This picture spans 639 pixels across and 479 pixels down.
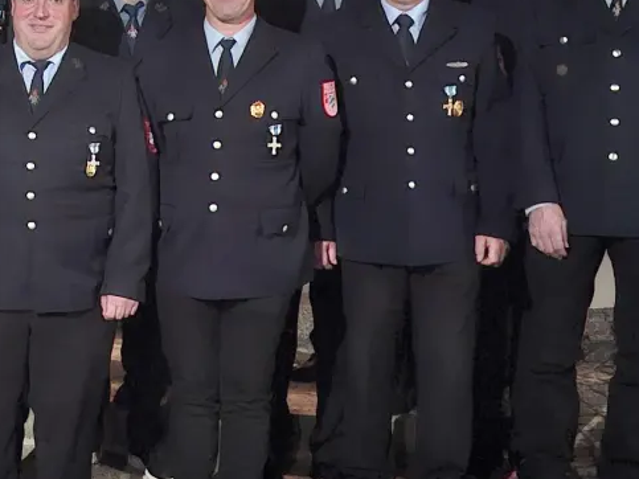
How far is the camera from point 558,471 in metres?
4.63

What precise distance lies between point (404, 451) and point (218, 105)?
174 centimetres

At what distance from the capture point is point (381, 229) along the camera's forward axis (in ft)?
14.3

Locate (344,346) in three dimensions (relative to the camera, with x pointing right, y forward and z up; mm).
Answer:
(68, 4571, -318)

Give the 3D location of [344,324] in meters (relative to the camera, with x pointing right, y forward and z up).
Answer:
(0.07, 4.69, -0.26)

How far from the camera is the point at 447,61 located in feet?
14.3

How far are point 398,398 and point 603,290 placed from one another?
2918 mm

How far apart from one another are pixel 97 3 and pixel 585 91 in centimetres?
156

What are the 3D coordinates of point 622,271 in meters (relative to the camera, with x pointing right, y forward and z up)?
(0.87, 4.58, -0.09)

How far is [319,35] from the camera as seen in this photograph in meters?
4.48

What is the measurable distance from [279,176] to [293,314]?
90 centimetres

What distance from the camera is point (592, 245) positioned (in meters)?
4.56

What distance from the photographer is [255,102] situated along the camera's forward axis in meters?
4.12

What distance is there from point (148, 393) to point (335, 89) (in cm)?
133

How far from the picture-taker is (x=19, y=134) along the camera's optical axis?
3956 millimetres

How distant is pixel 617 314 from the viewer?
4620 millimetres

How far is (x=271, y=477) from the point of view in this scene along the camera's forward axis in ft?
15.9

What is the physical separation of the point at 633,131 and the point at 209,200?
4.16 ft
